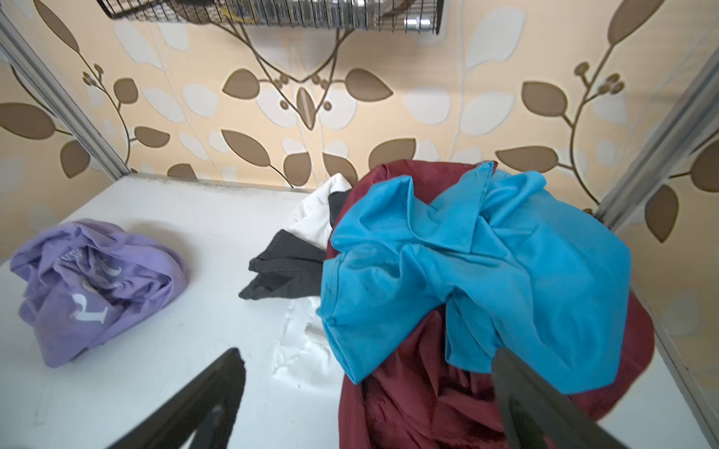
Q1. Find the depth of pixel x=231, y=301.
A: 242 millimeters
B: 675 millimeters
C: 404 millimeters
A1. C

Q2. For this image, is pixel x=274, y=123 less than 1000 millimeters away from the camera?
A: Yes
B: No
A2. A

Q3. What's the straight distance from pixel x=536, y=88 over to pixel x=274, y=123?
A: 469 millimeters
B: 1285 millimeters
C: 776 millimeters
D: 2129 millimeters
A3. A

